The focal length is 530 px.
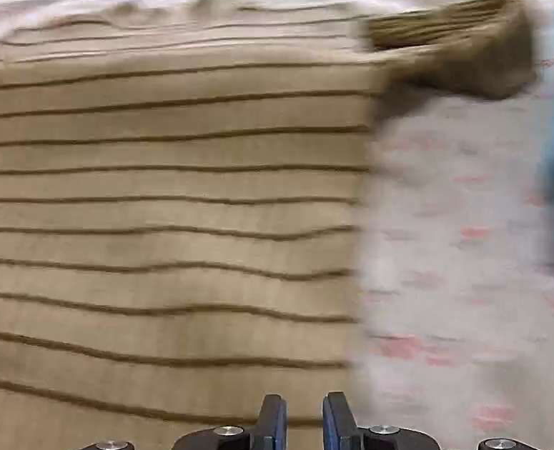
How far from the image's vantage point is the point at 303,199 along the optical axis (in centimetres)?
31.6

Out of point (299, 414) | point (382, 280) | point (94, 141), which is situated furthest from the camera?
point (94, 141)

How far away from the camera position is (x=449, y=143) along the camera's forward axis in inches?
13.55

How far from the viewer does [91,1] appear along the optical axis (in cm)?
58.9

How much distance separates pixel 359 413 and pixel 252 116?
8.09 inches

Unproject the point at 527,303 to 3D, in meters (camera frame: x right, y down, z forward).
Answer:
(0.136, 0.041, 0.265)

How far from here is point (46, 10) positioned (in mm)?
592

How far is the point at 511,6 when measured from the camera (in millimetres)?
379

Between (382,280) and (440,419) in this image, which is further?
(382,280)

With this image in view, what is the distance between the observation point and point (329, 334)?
0.252m

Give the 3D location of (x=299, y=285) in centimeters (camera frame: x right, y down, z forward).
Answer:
(1.1, 3.1, 27.4)

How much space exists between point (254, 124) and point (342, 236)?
0.348ft

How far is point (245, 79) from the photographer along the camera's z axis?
0.362 m

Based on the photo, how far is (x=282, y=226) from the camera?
0.994 feet

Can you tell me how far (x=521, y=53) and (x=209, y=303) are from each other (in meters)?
0.315

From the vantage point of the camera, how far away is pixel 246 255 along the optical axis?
0.954 ft

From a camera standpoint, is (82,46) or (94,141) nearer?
(94,141)

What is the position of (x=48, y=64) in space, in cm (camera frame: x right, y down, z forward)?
(-18.6, -13.4, 39.5)

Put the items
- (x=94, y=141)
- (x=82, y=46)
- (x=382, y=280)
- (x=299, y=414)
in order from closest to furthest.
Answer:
1. (x=299, y=414)
2. (x=382, y=280)
3. (x=94, y=141)
4. (x=82, y=46)

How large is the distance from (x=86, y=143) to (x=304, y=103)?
6.22 inches

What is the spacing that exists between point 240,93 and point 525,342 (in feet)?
0.789

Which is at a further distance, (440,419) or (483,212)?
(483,212)

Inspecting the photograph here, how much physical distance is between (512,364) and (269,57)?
0.258 meters
